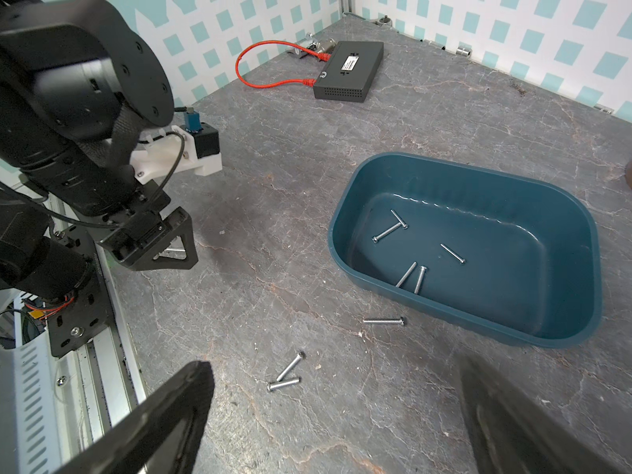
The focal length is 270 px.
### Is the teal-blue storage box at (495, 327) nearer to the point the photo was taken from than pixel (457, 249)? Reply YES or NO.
YES

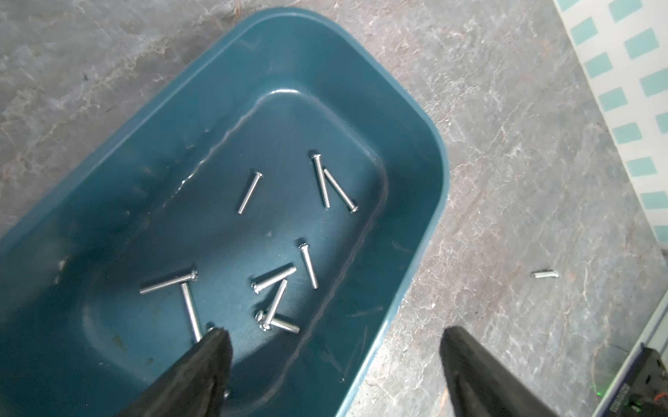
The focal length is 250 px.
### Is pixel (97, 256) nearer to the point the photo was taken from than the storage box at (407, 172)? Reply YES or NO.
YES

